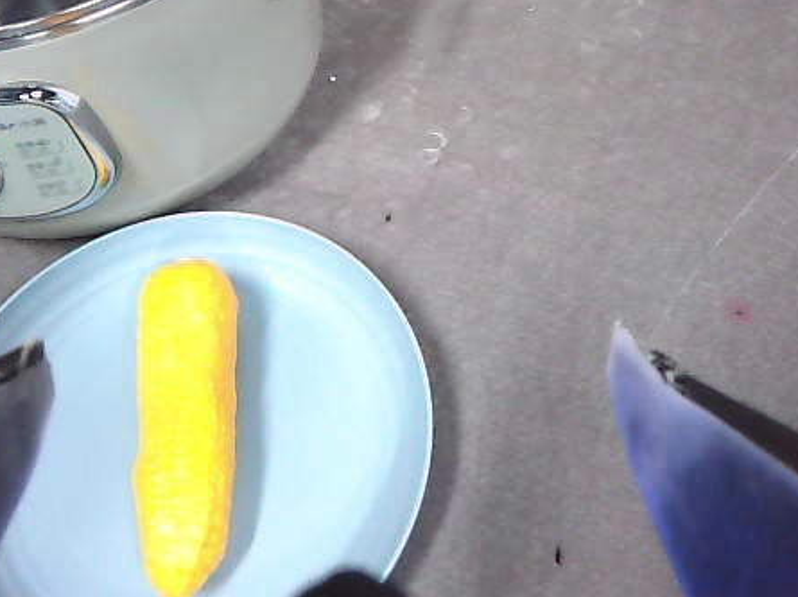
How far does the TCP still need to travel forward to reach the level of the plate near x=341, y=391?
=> 17.1cm forward.
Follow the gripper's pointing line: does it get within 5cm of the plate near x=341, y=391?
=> No.
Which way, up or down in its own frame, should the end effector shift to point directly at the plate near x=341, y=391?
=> Down.
